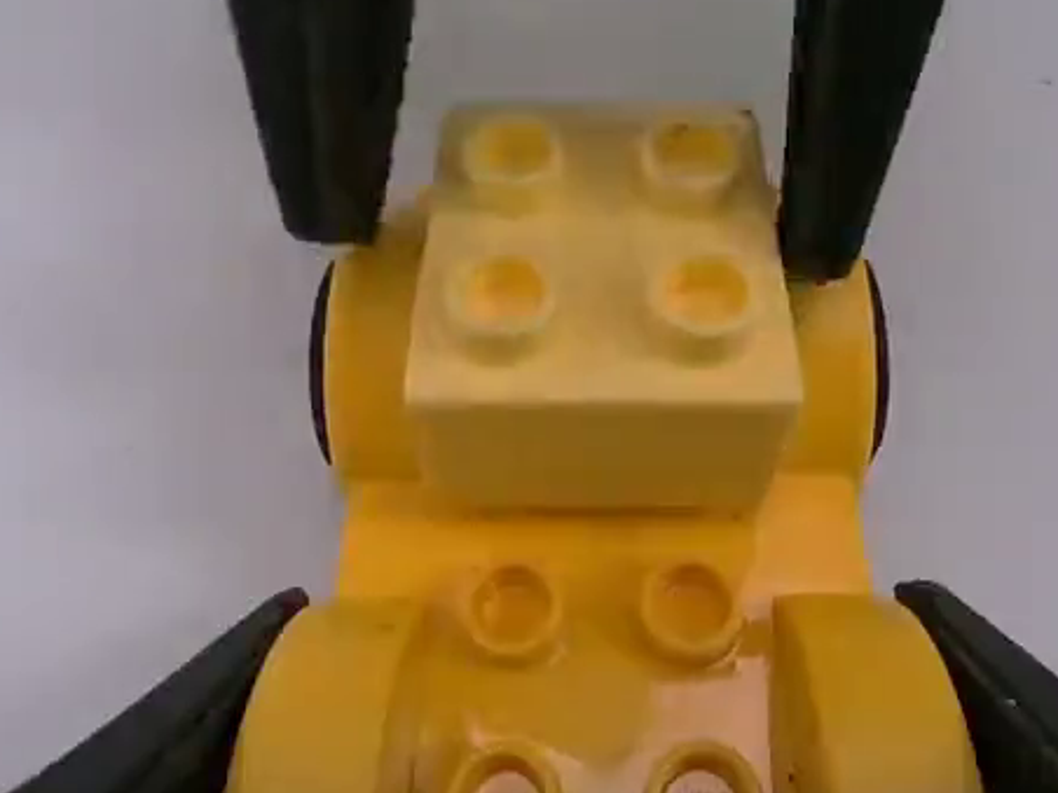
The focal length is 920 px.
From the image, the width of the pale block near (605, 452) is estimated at 3 centimetres.
